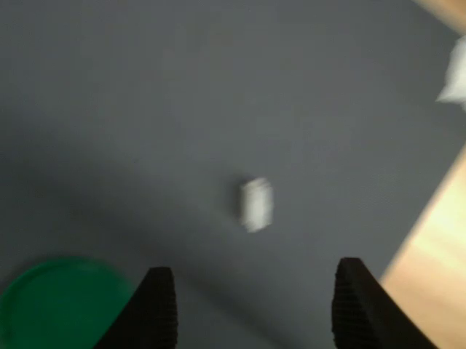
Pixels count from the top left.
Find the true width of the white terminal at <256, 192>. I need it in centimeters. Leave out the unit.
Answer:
2
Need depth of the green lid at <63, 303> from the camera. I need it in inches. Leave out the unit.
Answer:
11
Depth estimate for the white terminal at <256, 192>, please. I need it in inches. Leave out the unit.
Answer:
10
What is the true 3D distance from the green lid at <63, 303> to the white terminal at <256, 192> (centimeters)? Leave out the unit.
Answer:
14
